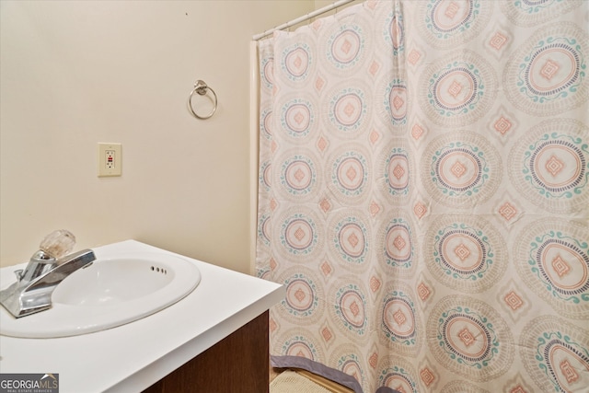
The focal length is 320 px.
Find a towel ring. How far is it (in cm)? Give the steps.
Pixel: (202, 92)
Opposite edges: (200, 80), (203, 119)
Size in pixels = √((203 − 200)² + (119 − 80)²) = 39 px
Physical size ≈ 16.0 cm
Depth = focal length × physical size ÷ size in pixels = 320 × 16.0 ÷ 39 = 131.3 cm
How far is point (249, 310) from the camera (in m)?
0.726
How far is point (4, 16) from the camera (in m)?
0.867
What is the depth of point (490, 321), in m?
1.074
